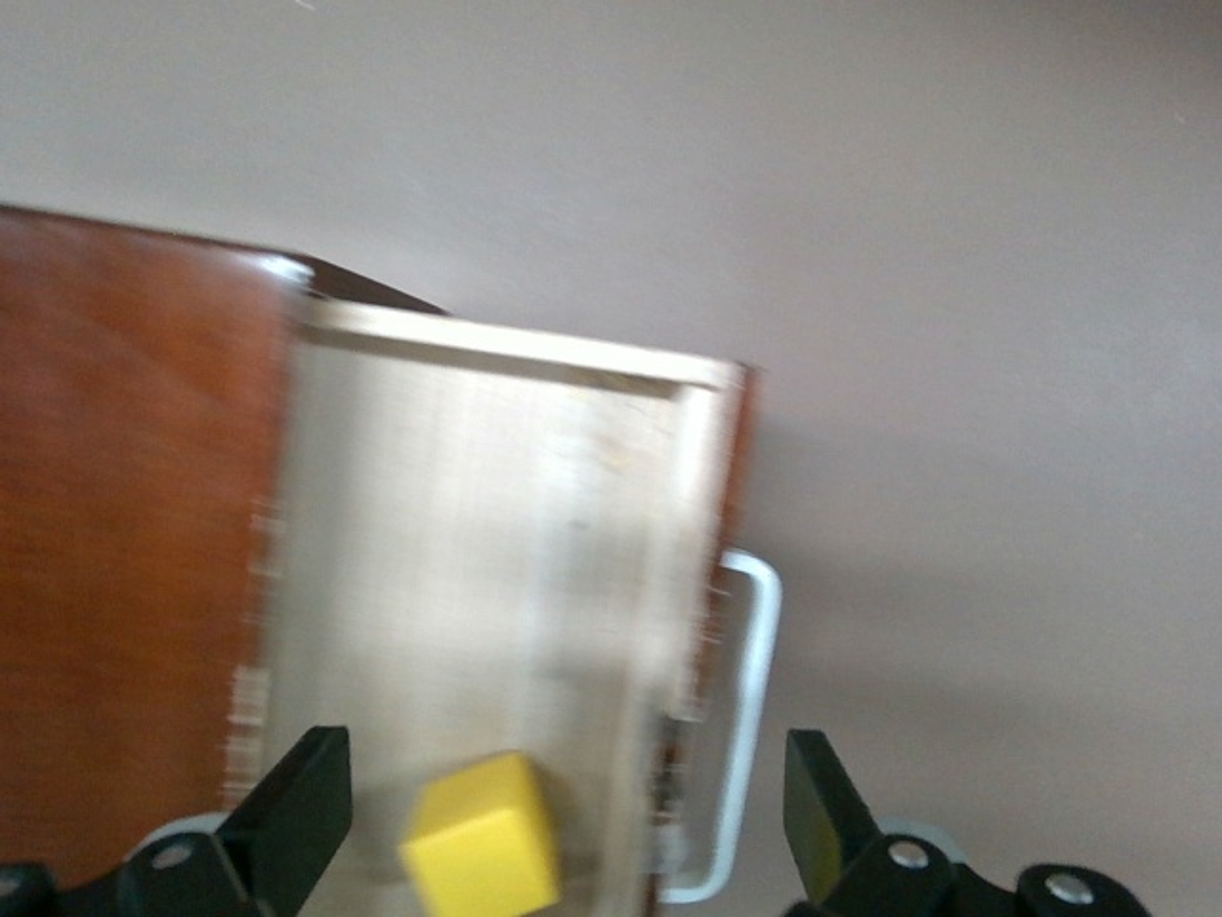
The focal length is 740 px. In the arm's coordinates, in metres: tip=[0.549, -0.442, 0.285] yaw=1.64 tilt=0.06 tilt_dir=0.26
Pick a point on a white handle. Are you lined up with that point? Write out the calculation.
White handle: pixel (749, 728)
Spot straight below the gripper: (590, 542)
Error right in the image ≈ 0.070 m
Error up in the image ≈ -0.079 m
Image right, in the arm's axes = (cos(yaw), sin(yaw)) = (cos(1.64), sin(1.64)) = (-0.069, 0.998)
Image up, in the arm's axes = (-sin(yaw), cos(yaw)) = (-0.998, -0.069)
Move = error right × image right + error up × image up = 0.070 × (-0.069, 0.998) + (-0.079) × (-0.998, -0.069) = (0.074, 0.075) m
New position = tip + move = (0.549, -0.442) + (0.074, 0.075) = (0.623, -0.367) m
Distance to move = √(0.074² + 0.075²) = 0.105 m
Lined up (within 0.02 m)? 0.105 ≥ 0.02, so no
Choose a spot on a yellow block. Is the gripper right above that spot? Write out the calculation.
Yellow block: pixel (485, 837)
Spot straight below the gripper: (590, 542)
Error right in the image ≈ -0.045 m
Error up in the image ≈ -0.115 m
Image right, in the arm's axes = (cos(yaw), sin(yaw)) = (cos(1.64), sin(1.64)) = (-0.069, 0.998)
Image up, in the arm's axes = (-sin(yaw), cos(yaw)) = (-0.998, -0.069)
Move = error right × image right + error up × image up = -0.045 × (-0.069, 0.998) + (-0.115) × (-0.998, -0.069) = (0.118, -0.037) m
New position = tip + move = (0.549, -0.442) + (0.118, -0.037) = (0.667, -0.479) m
Distance to move = √(0.118² + (-0.037)²) = 0.124 m
Lined up (within 0.02 m)? 0.124 ≥ 0.02, so no
